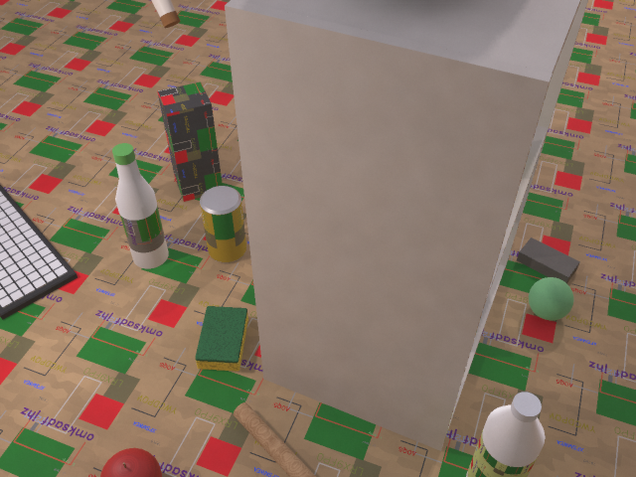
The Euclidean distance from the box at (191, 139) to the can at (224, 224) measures 7.1 inches.
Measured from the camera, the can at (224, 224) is 42.2 inches away.
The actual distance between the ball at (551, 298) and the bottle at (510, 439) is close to 12.9 inches.
